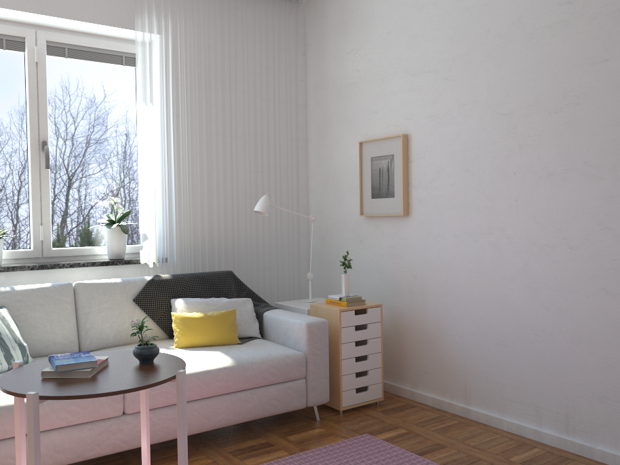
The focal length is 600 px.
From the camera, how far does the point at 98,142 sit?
409cm

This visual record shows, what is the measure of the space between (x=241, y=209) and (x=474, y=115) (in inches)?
69.9

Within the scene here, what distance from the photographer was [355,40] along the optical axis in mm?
4296

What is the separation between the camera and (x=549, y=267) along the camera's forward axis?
311cm

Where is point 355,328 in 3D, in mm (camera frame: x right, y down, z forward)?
(303, 637, 3977)

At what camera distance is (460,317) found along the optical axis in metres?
3.59

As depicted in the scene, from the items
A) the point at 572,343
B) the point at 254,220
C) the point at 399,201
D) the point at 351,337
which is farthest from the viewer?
the point at 254,220

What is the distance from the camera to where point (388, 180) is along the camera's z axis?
157 inches

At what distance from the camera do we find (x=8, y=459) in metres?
2.51

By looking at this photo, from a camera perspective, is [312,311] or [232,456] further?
[312,311]

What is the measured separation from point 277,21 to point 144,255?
201 centimetres

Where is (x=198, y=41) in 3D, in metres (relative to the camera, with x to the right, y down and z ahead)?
(-0.77, -1.31, 4.14)

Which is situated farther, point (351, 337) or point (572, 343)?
point (351, 337)

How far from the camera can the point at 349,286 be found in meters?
3.78

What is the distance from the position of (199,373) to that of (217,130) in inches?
73.5

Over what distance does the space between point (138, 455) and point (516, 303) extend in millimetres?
2141

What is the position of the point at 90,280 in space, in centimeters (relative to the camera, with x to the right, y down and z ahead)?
(-140, 30, 381)

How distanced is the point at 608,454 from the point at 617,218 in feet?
3.66

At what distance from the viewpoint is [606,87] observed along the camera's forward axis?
2843 millimetres

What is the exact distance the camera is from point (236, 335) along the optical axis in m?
3.50

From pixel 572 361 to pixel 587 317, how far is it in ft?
0.80

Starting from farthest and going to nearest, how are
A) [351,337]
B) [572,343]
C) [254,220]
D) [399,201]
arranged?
[254,220], [399,201], [351,337], [572,343]

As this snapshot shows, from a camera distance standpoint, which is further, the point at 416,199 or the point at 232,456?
the point at 416,199
